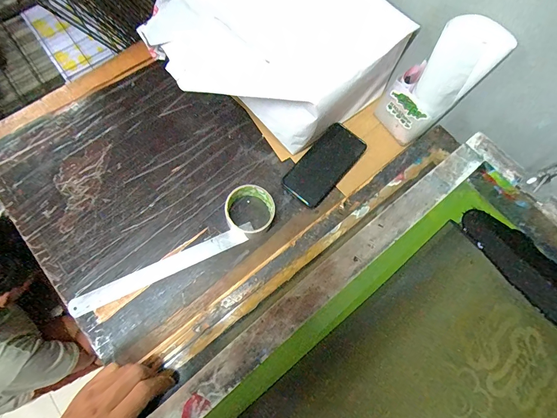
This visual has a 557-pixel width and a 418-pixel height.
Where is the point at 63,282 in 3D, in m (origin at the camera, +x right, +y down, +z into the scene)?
(-0.356, 0.121, 0.516)

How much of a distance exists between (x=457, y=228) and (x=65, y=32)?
1.561 metres

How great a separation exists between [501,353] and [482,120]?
0.357 meters

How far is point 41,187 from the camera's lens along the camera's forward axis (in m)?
0.552

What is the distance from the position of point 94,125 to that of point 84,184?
123 mm

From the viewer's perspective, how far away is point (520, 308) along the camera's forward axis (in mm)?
400

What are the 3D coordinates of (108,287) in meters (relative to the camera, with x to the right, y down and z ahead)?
(-0.282, 0.129, 0.523)

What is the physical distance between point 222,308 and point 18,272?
62.9 cm

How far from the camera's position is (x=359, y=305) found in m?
0.369

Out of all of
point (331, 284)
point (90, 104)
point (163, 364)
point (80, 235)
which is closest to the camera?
point (331, 284)

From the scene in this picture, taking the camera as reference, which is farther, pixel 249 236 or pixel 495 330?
pixel 249 236

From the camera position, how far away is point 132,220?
0.559m

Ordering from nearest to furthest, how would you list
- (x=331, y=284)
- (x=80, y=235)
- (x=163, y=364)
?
(x=331, y=284)
(x=163, y=364)
(x=80, y=235)

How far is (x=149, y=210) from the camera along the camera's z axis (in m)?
0.570

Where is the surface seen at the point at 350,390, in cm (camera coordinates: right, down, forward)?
(7.2, 18.3, 33.9)

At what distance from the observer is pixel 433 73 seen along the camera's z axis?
0.510 metres

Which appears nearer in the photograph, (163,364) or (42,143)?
(163,364)

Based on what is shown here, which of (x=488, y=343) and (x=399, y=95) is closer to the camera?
(x=488, y=343)

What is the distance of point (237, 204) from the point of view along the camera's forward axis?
23.20 inches

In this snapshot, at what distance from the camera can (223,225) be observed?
0.573 meters

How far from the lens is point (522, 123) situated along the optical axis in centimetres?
52.0

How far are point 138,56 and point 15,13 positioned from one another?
1.089m

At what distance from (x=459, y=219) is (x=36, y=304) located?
3.335 ft
